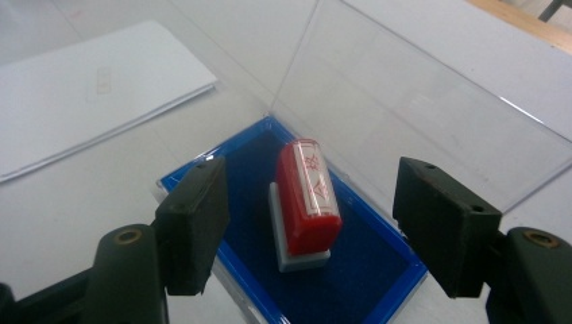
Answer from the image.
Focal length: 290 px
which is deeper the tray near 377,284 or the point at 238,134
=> the point at 238,134
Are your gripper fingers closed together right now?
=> No, your gripper fingers are spread apart.
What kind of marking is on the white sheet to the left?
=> A faint, small stamp mark
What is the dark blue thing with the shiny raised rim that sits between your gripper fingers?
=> It is an ink pad in an open case.
